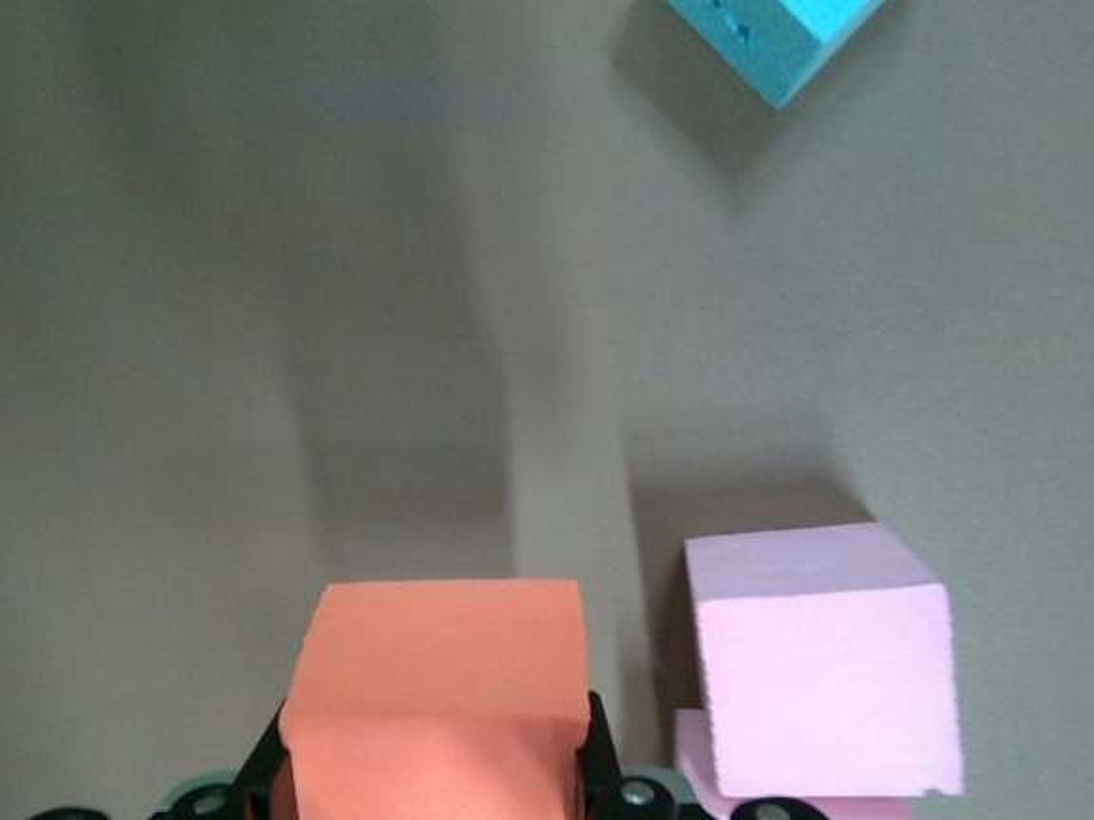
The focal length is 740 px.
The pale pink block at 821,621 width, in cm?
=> Roughly 6.2cm
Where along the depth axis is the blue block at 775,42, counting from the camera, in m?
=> Roughly 0.189m
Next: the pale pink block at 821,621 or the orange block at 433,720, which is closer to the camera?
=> The orange block
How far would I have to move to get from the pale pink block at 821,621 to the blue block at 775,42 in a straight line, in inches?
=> Roughly 6.0in
